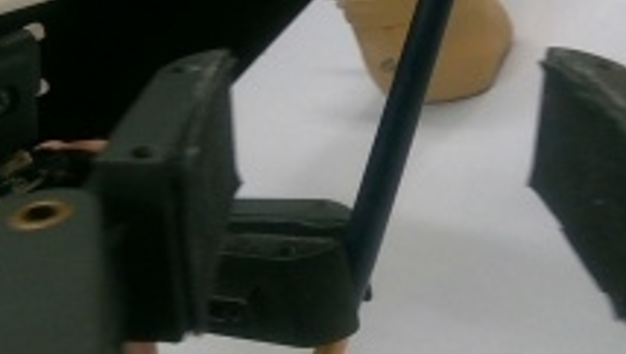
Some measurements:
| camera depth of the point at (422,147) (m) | 0.337 |
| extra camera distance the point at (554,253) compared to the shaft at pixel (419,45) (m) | 0.127 |
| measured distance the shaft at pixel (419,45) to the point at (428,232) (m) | 0.183 |
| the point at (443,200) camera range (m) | 0.300 |
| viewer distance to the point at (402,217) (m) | 0.308 |
